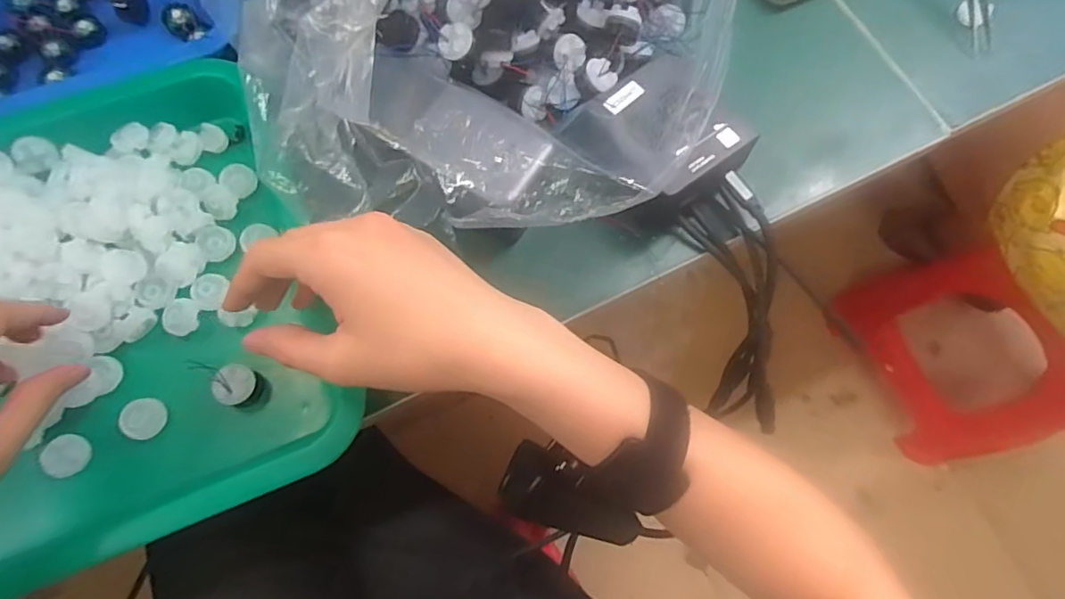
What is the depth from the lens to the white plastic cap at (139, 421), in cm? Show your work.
Opposite edges: (118, 419), (168, 419)
Physical span across the view ~ 2.7 cm
Span in the image = 168 - 118 = 50 px
Focal length ~ 580 px
Distance from the camera = focal length * physical span / span in the image = 580 * 2.7 / 50 = 31.3 cm
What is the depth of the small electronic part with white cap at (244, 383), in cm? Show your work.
Opposite edges: (210, 387), (270, 387)
Physical span across the view ~ 3.2 cm
Span in the image = 270 - 210 = 60 px
Distance from the camera = focal length * physical span / span in the image = 580 * 3.2 / 60 = 30.9 cm
